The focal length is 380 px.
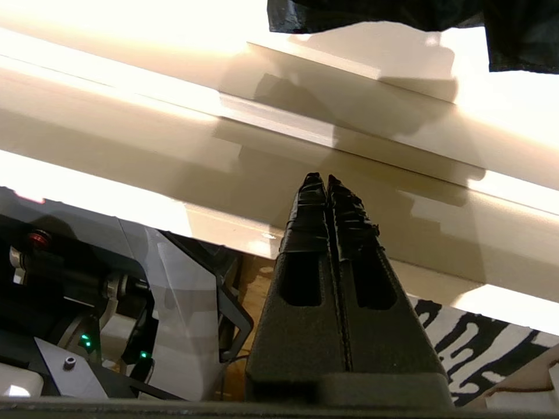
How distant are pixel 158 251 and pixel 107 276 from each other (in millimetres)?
168

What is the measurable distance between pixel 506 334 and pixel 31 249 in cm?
92.9

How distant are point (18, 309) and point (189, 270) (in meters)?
0.190

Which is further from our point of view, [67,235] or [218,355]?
[218,355]

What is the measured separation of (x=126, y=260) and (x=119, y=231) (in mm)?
56

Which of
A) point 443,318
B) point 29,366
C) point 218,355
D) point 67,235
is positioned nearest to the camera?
point 29,366

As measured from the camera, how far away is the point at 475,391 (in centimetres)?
103.0

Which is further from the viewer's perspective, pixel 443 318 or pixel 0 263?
pixel 443 318

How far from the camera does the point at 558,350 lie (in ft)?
2.765

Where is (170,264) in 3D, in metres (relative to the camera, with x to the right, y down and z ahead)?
(-0.131, 0.067, 0.461)

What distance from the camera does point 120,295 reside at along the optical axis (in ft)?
1.954

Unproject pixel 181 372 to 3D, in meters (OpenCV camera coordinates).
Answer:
(-0.157, 0.262, 0.610)

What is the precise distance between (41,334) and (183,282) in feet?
0.517

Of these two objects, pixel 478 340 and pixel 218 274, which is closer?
pixel 218 274

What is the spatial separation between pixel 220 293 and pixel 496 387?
0.902 meters

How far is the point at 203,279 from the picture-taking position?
487mm

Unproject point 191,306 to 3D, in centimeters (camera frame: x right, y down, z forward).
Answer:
(-12.0, 13.2, 51.7)

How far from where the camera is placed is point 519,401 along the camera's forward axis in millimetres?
990

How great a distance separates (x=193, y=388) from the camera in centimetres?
63.5

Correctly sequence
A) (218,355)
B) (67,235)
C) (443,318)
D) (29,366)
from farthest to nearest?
(443,318) → (218,355) → (67,235) → (29,366)

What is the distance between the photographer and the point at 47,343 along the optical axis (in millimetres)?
390

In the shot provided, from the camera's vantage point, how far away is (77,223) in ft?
1.453

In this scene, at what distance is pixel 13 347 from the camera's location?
1.218 feet
